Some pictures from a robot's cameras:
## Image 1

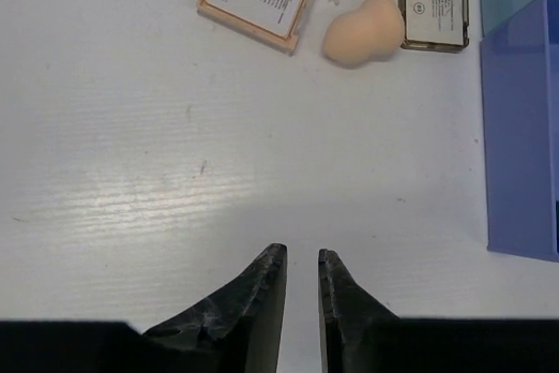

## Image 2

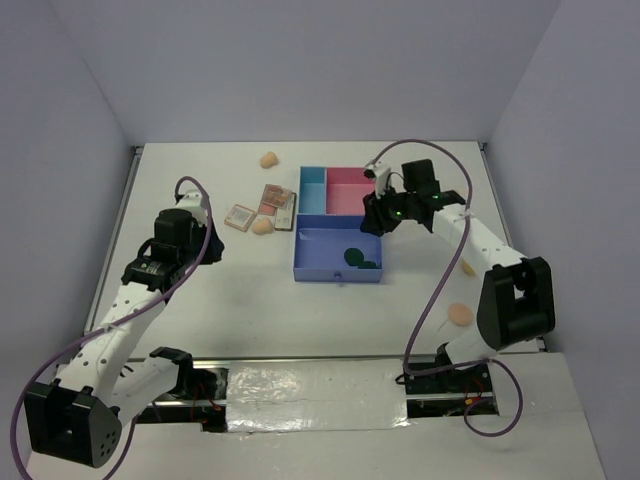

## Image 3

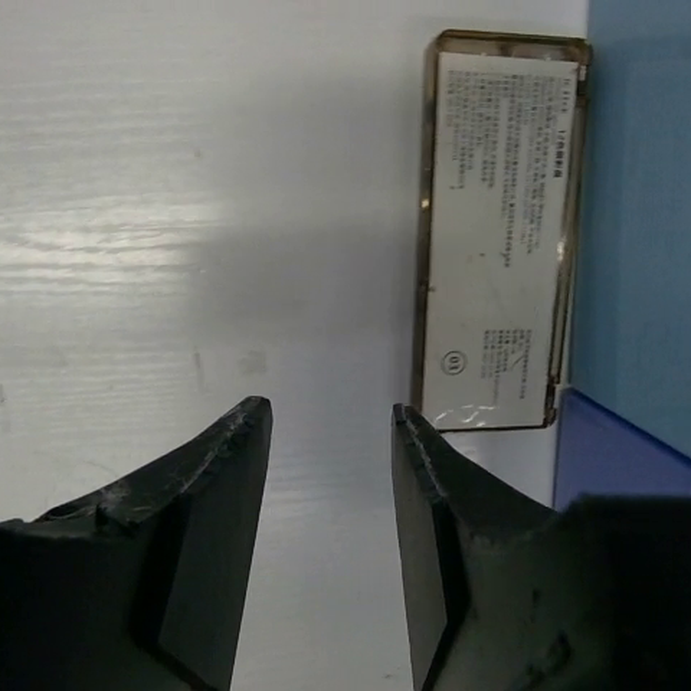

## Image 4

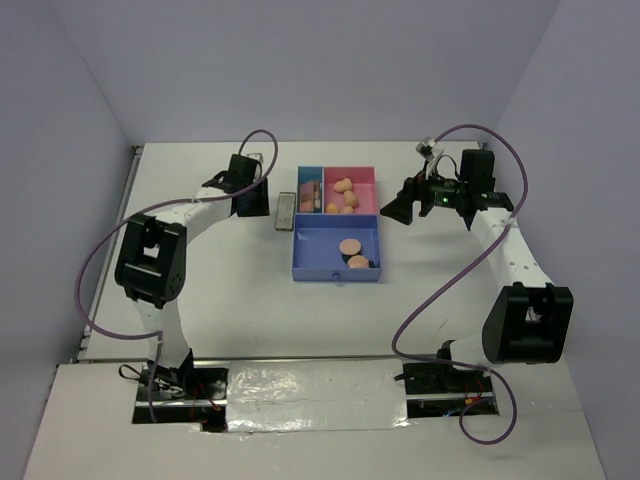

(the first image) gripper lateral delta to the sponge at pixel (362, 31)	right 1.3 inches
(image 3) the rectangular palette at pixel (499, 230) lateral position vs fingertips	right 2.1 inches
